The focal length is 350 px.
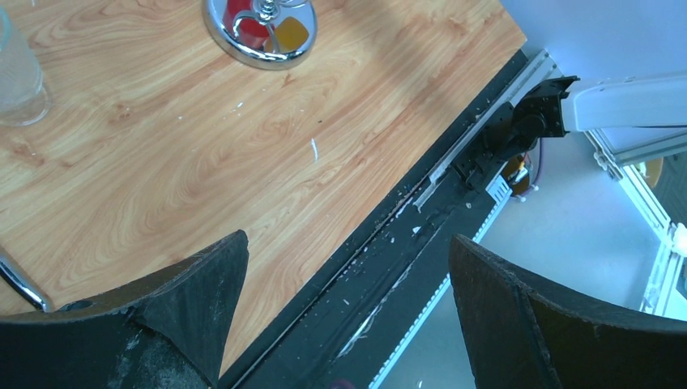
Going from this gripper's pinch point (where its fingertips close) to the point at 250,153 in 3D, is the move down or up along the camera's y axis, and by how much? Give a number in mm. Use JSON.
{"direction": "up", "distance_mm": 70}

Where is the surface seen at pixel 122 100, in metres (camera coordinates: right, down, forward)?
(-0.242, -0.104, 0.370)

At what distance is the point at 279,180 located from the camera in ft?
1.40

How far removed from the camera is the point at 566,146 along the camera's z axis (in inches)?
27.68

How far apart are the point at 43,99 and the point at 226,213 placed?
0.20 meters

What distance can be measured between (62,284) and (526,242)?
625 millimetres

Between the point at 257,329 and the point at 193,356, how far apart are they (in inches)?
12.06

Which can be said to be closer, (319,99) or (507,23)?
(319,99)

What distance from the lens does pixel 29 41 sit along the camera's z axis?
34.4 cm

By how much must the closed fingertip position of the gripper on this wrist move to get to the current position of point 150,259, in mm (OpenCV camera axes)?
(-200, 45, 201)

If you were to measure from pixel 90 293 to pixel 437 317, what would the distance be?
15.88 inches

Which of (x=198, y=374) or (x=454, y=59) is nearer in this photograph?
(x=198, y=374)

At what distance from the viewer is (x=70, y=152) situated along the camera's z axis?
1.116 ft

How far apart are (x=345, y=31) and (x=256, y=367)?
46.3 cm

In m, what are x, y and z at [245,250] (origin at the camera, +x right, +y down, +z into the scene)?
(-0.043, 0.022, 0.145)

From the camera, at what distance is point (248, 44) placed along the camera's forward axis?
1.403ft

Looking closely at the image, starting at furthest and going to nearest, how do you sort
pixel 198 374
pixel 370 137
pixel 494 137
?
pixel 494 137, pixel 370 137, pixel 198 374

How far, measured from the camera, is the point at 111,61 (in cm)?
37.2

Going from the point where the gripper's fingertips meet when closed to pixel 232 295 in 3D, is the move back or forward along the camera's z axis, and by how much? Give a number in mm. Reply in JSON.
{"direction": "back", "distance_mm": 19}

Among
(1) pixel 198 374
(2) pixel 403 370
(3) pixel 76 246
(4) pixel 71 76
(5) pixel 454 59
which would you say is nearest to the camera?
(1) pixel 198 374

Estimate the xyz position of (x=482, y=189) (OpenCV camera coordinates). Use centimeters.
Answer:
(21.4, -1.4, 56.6)

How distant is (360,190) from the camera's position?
473mm

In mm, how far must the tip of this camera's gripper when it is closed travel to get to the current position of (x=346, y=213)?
307

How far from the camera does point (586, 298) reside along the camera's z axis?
8.4 cm

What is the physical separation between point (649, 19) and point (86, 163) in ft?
2.87

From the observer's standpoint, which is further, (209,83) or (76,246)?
(209,83)

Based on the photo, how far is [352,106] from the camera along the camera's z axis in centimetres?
49.5
